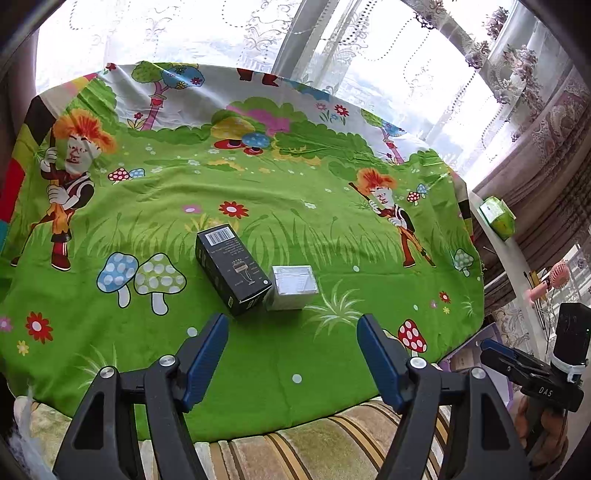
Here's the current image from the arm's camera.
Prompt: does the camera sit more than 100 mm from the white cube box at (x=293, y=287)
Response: Yes

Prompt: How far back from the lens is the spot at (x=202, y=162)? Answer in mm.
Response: About 341 mm

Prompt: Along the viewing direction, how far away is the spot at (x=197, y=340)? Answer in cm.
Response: About 8.8 cm

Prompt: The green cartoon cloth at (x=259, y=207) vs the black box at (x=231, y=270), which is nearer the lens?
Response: The black box

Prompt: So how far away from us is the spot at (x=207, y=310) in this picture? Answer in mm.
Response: About 213 mm

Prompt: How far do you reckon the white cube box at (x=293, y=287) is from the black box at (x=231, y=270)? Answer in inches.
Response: About 2.4 in

